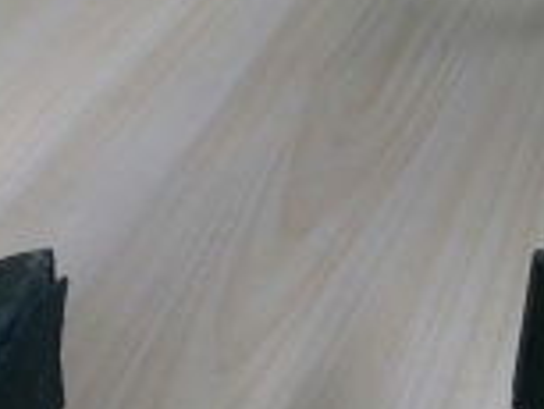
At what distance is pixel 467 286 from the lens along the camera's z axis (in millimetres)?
197

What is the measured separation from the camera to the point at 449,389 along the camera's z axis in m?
0.177

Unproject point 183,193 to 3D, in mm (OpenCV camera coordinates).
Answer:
(-24, -3, 204)

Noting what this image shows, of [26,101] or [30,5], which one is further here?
[30,5]

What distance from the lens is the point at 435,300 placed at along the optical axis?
0.192 meters

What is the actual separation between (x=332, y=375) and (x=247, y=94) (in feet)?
0.307

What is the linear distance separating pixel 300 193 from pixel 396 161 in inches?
1.24

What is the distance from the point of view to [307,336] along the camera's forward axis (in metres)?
0.181

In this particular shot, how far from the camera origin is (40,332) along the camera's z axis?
0.292 feet

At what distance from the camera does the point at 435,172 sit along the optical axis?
22.1 cm

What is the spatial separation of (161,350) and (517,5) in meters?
0.183

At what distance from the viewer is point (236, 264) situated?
0.191 metres

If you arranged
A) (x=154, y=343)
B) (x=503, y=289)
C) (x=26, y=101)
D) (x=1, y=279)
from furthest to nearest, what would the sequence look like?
1. (x=26, y=101)
2. (x=503, y=289)
3. (x=154, y=343)
4. (x=1, y=279)

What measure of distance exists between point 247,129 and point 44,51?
2.65 inches

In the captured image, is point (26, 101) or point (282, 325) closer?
point (282, 325)

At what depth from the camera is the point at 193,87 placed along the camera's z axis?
0.758ft

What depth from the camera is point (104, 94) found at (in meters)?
0.225

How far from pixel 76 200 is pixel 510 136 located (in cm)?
12.7

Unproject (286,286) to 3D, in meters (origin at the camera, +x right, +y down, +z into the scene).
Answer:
(0.003, 0.020, 0.190)

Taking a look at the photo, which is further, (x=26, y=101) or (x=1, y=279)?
(x=26, y=101)

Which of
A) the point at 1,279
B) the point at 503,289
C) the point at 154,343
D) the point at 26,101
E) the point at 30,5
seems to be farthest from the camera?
the point at 30,5

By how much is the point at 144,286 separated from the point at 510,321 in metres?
0.090

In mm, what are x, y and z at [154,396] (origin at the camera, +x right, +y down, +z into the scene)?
(-26, 42, 166)
